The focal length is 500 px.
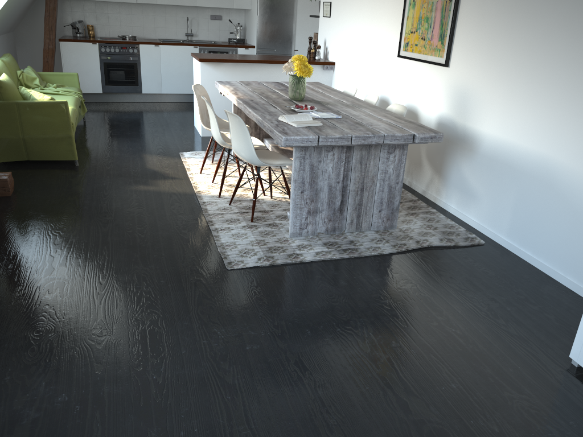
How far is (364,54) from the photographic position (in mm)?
5515

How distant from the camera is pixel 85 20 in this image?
7954 millimetres

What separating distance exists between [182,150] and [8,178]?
1.90 metres

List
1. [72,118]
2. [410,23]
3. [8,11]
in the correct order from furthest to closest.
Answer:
1. [8,11]
2. [72,118]
3. [410,23]

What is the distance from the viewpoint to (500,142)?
3.59 meters

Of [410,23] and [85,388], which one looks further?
[410,23]

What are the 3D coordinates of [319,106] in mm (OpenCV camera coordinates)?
(227, -906, 4070)

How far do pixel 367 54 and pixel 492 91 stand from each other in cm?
209

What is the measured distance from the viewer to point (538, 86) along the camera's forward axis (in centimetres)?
323

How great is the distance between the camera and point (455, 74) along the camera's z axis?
13.2 feet

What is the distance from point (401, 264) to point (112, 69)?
613 centimetres

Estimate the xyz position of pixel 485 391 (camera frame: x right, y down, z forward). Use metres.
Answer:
(0.84, 0.75, 2.19)

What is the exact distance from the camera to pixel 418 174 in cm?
465

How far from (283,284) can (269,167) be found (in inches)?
53.3

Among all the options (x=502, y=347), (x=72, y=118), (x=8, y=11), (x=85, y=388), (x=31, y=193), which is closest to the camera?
(x=85, y=388)

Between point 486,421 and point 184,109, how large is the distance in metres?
6.61

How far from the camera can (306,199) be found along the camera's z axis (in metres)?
3.47

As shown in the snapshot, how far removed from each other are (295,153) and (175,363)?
160 centimetres

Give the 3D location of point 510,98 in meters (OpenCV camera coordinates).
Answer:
(1.51, -0.82, 3.47)

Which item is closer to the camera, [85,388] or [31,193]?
[85,388]

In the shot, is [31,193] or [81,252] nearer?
[81,252]

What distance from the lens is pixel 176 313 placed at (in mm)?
2621

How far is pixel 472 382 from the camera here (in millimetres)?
2244
